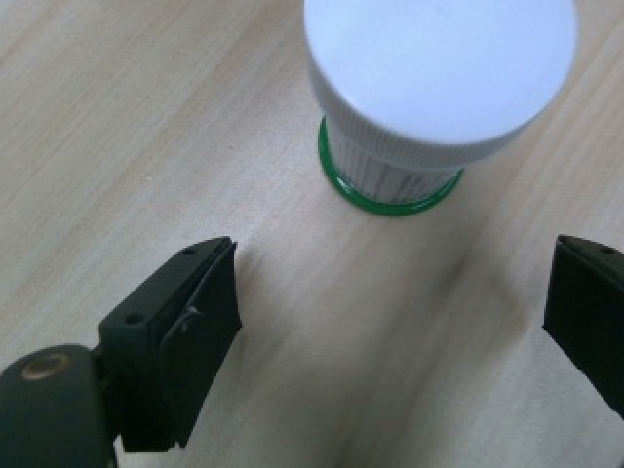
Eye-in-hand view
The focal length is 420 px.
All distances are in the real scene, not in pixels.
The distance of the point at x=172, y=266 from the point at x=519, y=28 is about 69 mm.
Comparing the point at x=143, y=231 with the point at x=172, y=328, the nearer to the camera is the point at x=172, y=328.
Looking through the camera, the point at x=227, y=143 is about 117 mm away.
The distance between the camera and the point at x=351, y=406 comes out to 107 mm.
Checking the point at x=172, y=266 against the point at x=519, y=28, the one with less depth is the point at x=519, y=28.
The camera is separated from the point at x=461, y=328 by 109 mm.
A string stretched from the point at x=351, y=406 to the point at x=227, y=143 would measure 77 mm.
